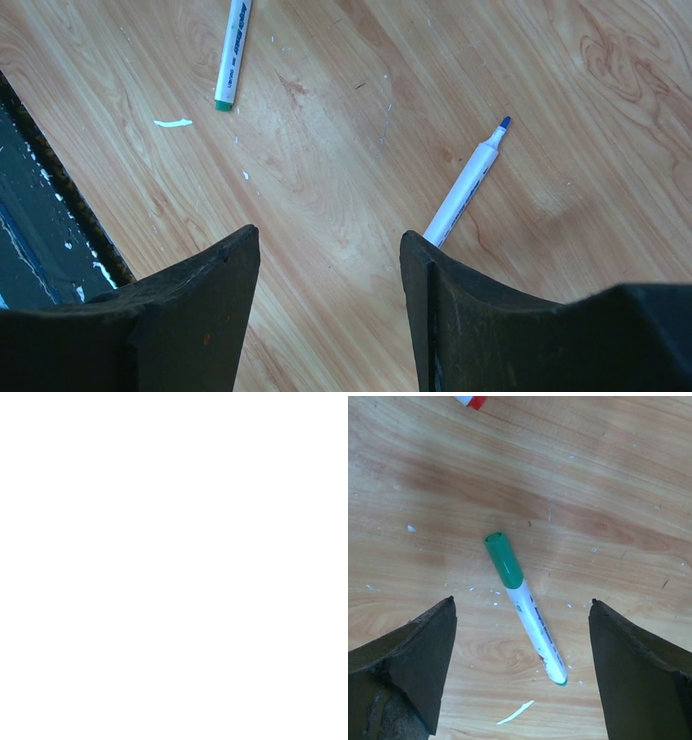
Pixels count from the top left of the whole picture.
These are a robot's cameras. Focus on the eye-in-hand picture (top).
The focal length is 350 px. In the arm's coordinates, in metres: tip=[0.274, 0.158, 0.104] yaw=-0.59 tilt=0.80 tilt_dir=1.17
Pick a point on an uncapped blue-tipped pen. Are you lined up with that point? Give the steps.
Uncapped blue-tipped pen: pixel (466, 181)
Going straight down, the gripper lands at: (361, 207)
Gap right in the image ≈ 0.067 m
Gap up in the image ≈ 0.019 m
Image right, in the arm's axes = (cos(yaw), sin(yaw)) = (cos(-0.59), sin(-0.59)) = (0.831, -0.556)
Image up, in the arm's axes = (-sin(yaw), cos(yaw)) = (0.556, 0.831)
Move = gap right * image right + gap up * image up = 0.067 * (0.831, -0.556) + 0.019 * (0.556, 0.831) = (0.066, -0.021) m
New position = tip + move = (0.274, 0.158) + (0.066, -0.021) = (0.340, 0.137) m
Distance to move = sqrt(0.066^2 + (-0.021)^2) = 0.069 m
Lined up (within 0.02 m)? 0.069 >= 0.02, so no
